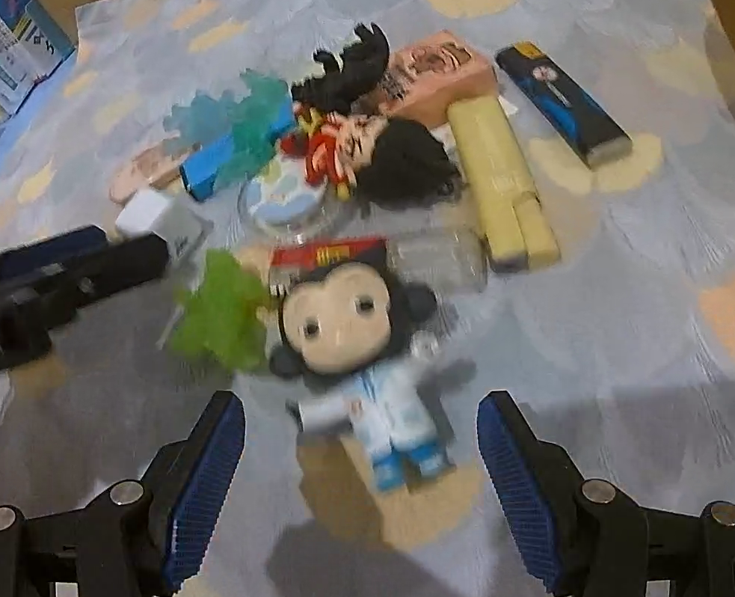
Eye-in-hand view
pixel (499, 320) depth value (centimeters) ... 14.6
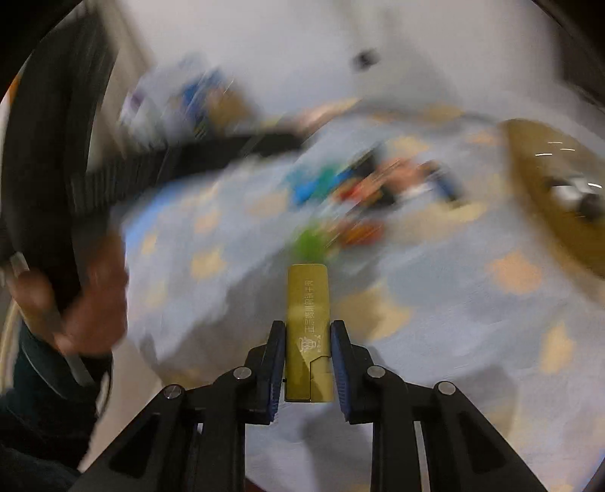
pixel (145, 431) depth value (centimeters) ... 4.5
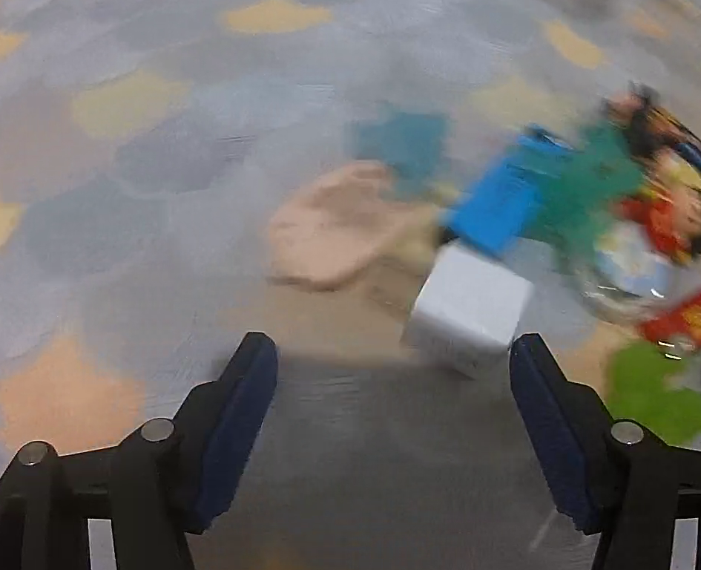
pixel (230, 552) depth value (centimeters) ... 10.3
